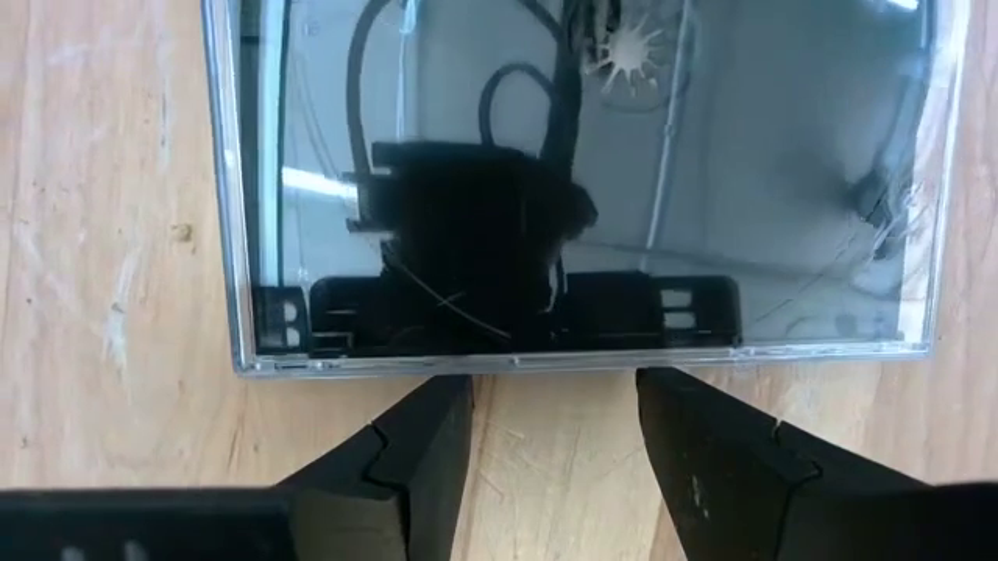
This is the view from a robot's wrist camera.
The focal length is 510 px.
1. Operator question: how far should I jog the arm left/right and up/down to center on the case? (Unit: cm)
Left: 0.2 centimetres and up: 4.2 centimetres.
